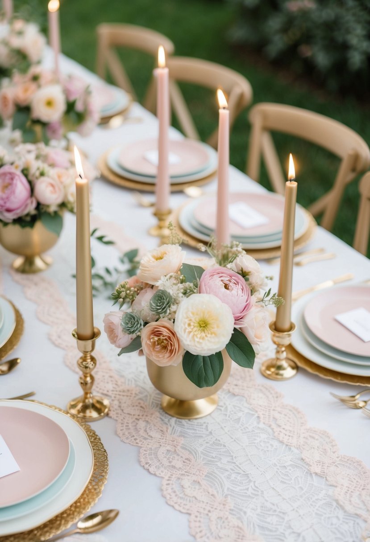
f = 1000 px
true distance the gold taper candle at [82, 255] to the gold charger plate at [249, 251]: 2 feet
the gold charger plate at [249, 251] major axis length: 1 foot
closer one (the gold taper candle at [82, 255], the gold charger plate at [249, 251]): the gold taper candle
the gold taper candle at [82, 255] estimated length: 1 foot
